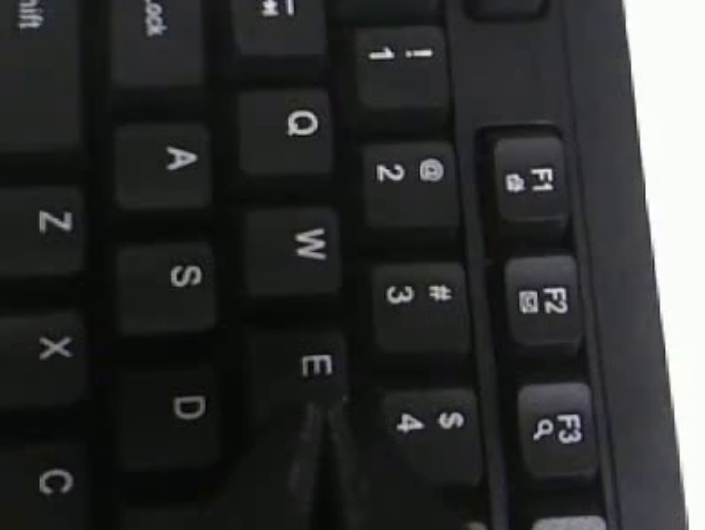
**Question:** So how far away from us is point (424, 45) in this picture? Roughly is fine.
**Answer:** 14 centimetres.

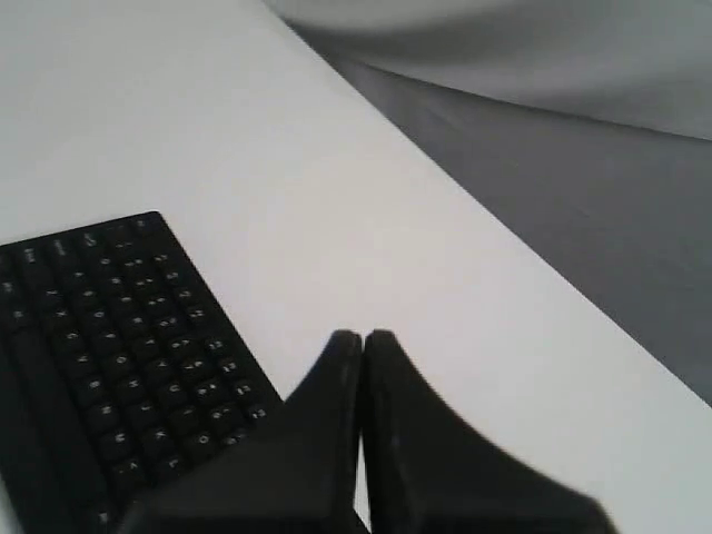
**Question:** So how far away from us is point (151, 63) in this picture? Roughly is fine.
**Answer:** 61 centimetres.

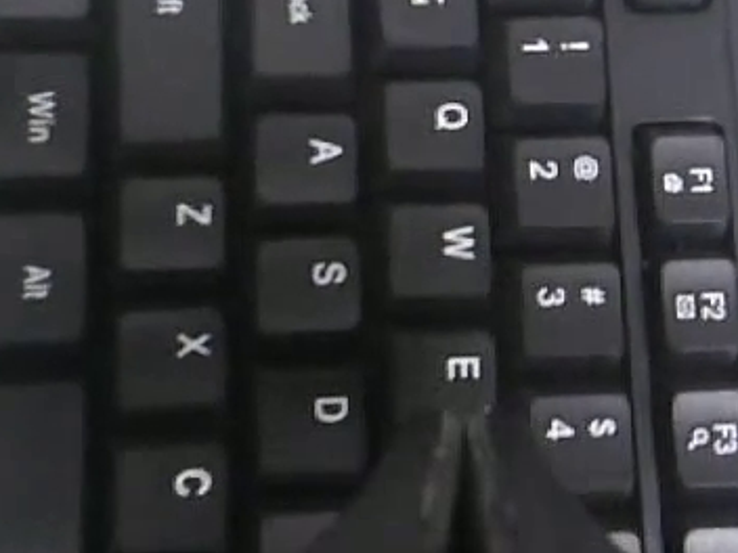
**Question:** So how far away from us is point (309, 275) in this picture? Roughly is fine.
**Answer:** 15 centimetres.

